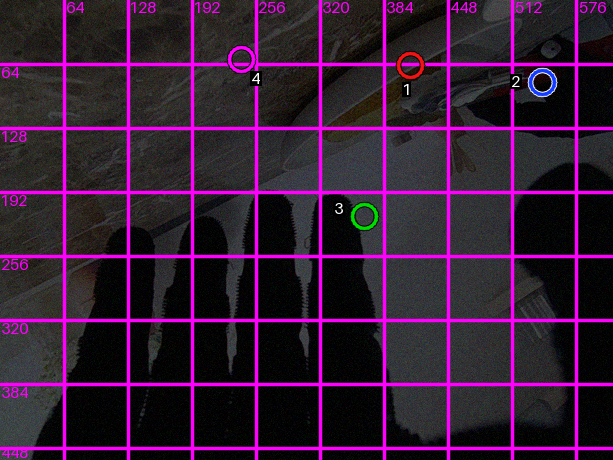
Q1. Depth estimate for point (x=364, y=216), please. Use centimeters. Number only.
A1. 73.6

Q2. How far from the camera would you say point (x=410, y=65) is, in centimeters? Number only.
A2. 26.0

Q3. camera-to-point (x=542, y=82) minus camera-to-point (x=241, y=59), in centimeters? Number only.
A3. 19.3

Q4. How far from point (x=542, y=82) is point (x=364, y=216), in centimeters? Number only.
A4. 39.1

